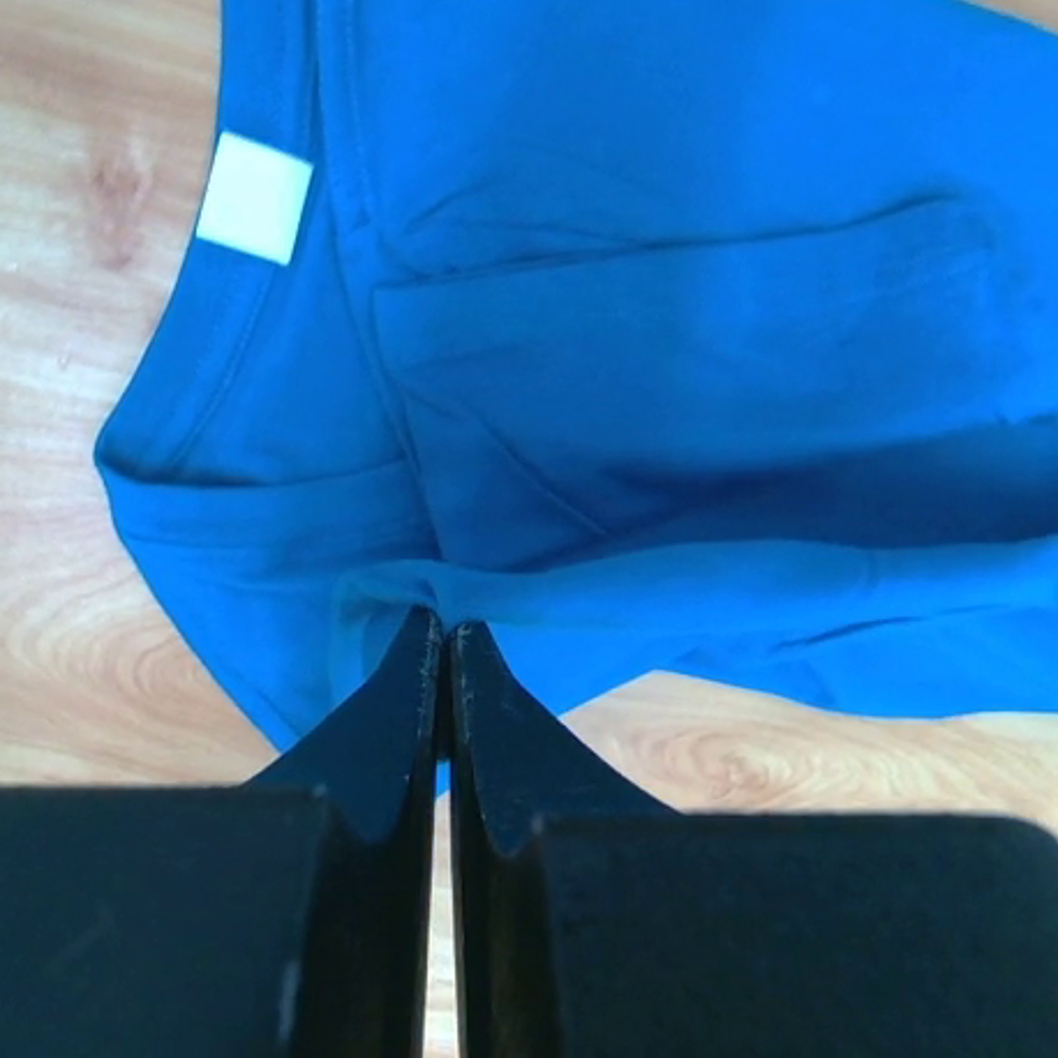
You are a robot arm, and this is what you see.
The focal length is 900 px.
Query: What's the camera depth reading for the blue cloth at [717, 329] in millimetres? Roughly is fine. Spell it out.
Result: Two hundred forty-eight millimetres.
Query: What's the grasp width for the white label at [259, 181] in millimetres? Roughly is fine. Spell it out.
Result: Twenty-four millimetres.
